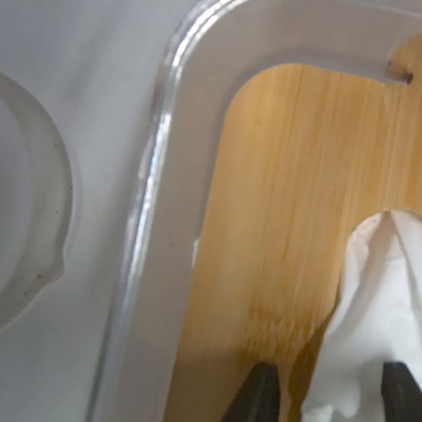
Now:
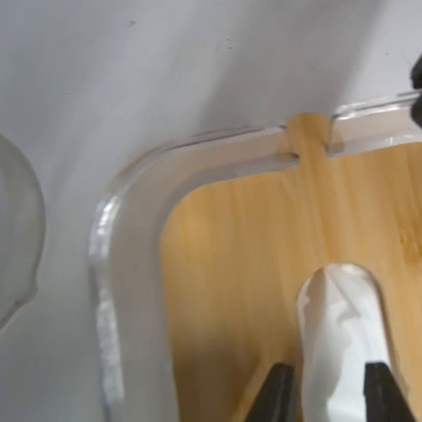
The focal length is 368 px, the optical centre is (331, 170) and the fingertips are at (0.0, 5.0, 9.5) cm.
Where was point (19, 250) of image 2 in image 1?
[43, 221]
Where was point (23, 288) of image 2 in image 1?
[48, 261]
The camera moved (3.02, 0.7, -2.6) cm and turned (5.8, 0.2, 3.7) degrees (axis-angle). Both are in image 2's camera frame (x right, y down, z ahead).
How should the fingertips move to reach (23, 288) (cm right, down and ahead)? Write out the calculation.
In image 1: (48, 261)
Lens distortion: small, but non-square pixels can throw off triangulation
Estimated depth ≈ 17.6 cm
Right of the camera ≈ -14.8 cm
Down from the camera ≈ 5.3 cm
Offset = (right, down, depth) − fingertips = (-14.8, 5.3, 17.6) − (0.0, 5.0, 9.5) = (-14.8, 0.3, 8.1) cm
Between the fingers? no
